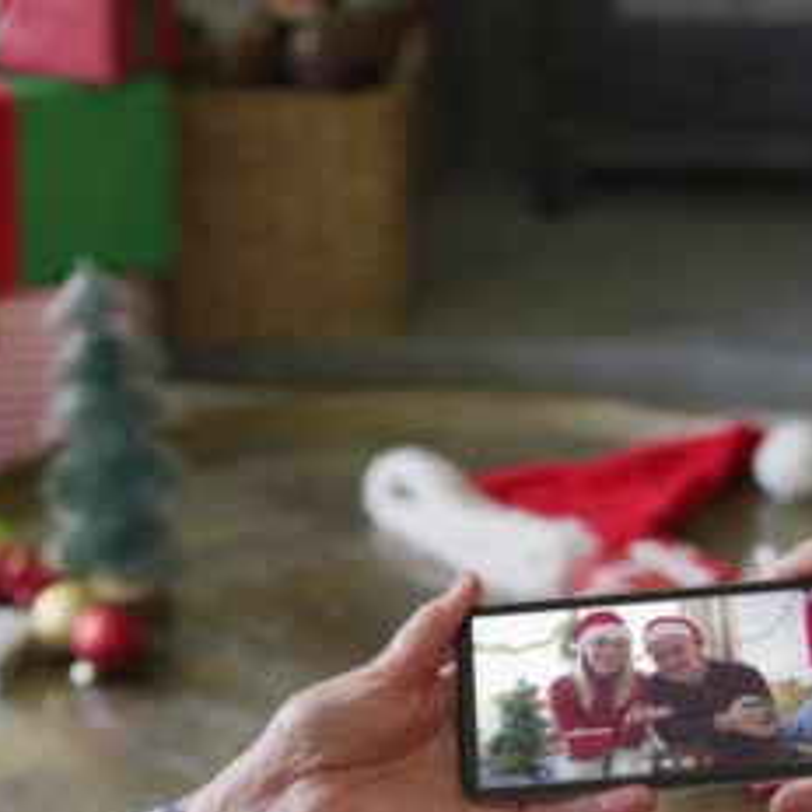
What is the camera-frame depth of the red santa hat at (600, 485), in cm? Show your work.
Opposite edges: (477, 486), (762, 429)
True size parallel to the image plane: about 28.3 cm
Apparent size = sqrt((762 - 477)^2 + (486 - 429)^2) = 291 px
Focal length: about 2260 px
Distance = focal length * true size / apparent size = 2260 * 28.3 / 291 = 219.8 cm
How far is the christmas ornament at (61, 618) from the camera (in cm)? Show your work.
Opposite edges: (76, 581), (42, 646)
True size parallel to the image plane: about 6.3 cm
Apparent size = sqrt((76 - 42)^2 + (646 - 581)^2) = 73 px
Distance = focal length * true size / apparent size = 2260 * 6.3 / 73 = 195.0 cm
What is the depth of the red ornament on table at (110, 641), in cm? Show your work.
Opposite edges: (68, 640), (151, 640)
True size parallel to the image plane: about 6.9 cm
Apparent size = 151 - 68 = 83 px
Distance = focal length * true size / apparent size = 2260 * 6.9 / 83 = 187.9 cm
